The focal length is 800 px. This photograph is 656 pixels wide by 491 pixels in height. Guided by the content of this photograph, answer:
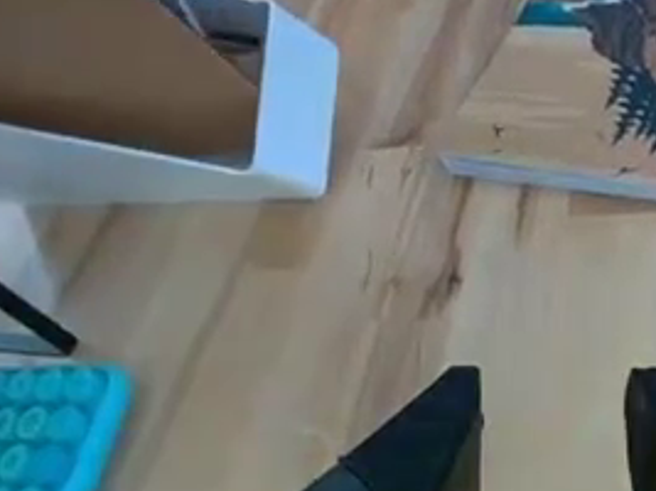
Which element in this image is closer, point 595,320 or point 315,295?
point 595,320

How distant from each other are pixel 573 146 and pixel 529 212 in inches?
1.65

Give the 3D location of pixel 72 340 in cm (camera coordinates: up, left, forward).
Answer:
(-5.2, 13.6, 45.9)

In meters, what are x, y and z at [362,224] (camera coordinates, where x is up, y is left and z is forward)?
(0.011, -0.019, 0.418)

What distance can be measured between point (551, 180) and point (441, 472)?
1.035 ft

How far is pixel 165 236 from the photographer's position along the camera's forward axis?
489mm

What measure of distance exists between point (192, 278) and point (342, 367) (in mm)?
124

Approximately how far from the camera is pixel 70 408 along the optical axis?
38.9cm

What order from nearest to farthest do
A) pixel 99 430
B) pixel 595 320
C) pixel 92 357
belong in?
1. pixel 595 320
2. pixel 99 430
3. pixel 92 357

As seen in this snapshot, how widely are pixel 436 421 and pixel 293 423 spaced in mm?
280

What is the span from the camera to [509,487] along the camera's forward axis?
29.0 centimetres

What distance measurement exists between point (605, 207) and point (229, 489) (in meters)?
0.209

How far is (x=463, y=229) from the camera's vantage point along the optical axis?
0.383m

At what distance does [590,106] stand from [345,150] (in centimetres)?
14.3

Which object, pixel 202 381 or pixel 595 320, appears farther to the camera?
pixel 202 381

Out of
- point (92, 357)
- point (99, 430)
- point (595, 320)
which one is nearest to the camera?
point (595, 320)

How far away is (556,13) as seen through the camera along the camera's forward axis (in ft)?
1.448

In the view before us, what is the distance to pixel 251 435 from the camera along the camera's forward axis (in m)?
0.365

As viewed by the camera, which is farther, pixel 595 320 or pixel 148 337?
pixel 148 337

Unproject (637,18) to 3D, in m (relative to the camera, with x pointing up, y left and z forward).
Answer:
(0.123, -0.167, 0.412)

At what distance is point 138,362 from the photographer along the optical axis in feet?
1.413

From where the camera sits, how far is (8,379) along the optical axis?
0.423 metres

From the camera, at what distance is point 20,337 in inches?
19.02
